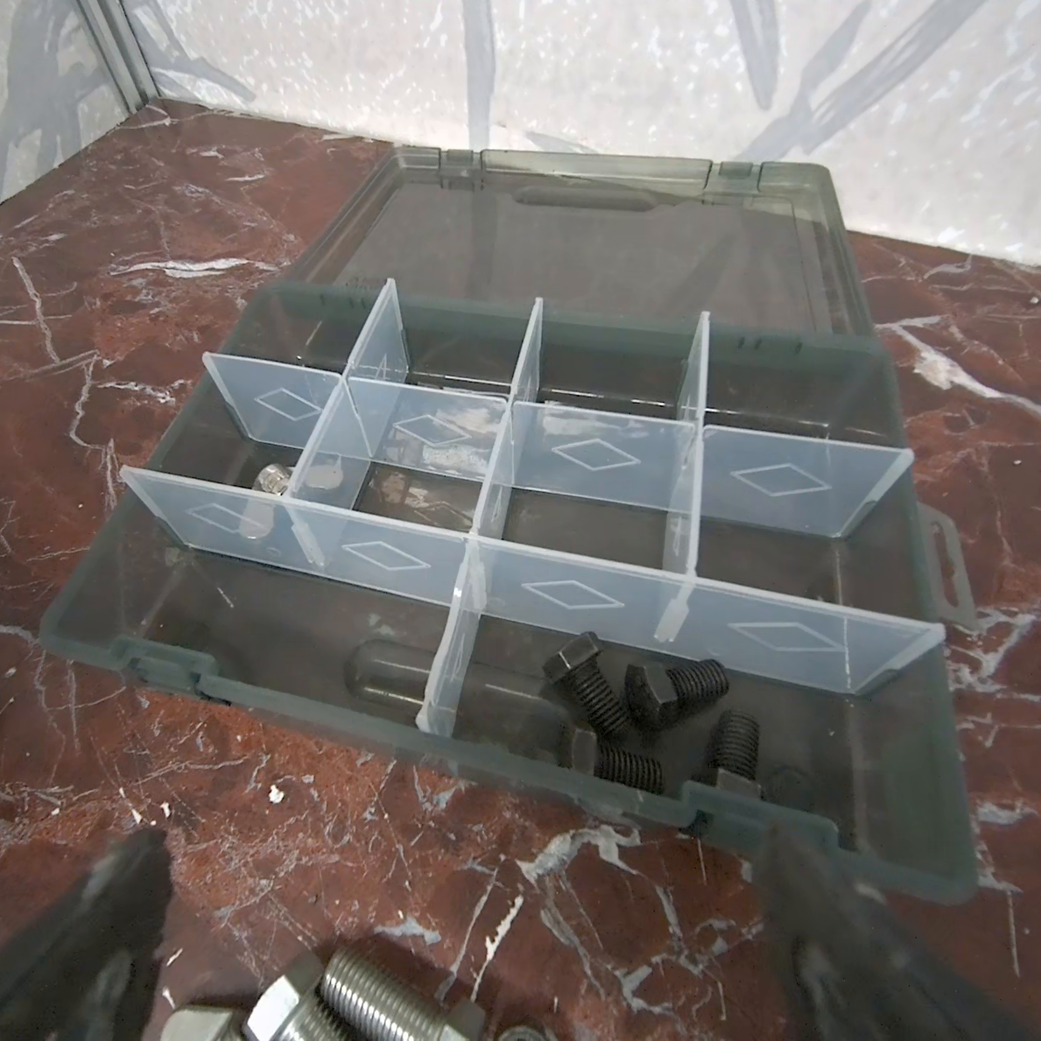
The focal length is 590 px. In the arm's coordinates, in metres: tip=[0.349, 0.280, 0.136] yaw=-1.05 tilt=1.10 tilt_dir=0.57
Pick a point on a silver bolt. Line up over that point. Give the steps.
Silver bolt: at (376, 1002)
Spot straight below the gripper: (491, 922)
Gap right in the image ≈ -0.034 m
Gap up in the image ≈ -0.020 m
Image right, in the arm's axes = (cos(yaw), sin(yaw)) = (cos(-1.05), sin(-1.05)) = (0.498, -0.867)
Image up, in the arm's axes = (-sin(yaw), cos(yaw)) = (0.867, 0.498)
Move = gap right × image right + gap up × image up = -0.034 × (0.498, -0.867) + (-0.020) × (0.867, 0.498) = (-0.034, 0.020) m
Target = tip + move = (0.349, 0.280) + (-0.034, 0.020) = (0.315, 0.300) m
Length of the move = √((-0.034)² + 0.020²) = 0.039 m
Lined up to begin with (within 0.02 m)? 0.039 ≥ 0.02, so no
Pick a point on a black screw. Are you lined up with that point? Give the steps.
Black screw: at (568, 666)
Spot straight below the gripper: (491, 922)
Gap right in the image ≈ 0.033 m
Gap up in the image ≈ 0.071 m
Image right, in the arm's axes = (cos(yaw), sin(yaw)) = (cos(-1.05), sin(-1.05)) = (0.498, -0.867)
Image up, in the arm's axes = (-sin(yaw), cos(yaw)) = (0.867, 0.498)
Move = gap right × image right + gap up × image up = 0.033 × (0.498, -0.867) + 0.071 × (0.867, 0.498) = (0.078, 0.007) m
Target = tip + move = (0.349, 0.280) + (0.078, 0.007) = (0.427, 0.287) m
Length of the move = √(0.078² + 0.007²) = 0.078 m
Lined up (within 0.02 m)? 0.078 ≥ 0.02, so no
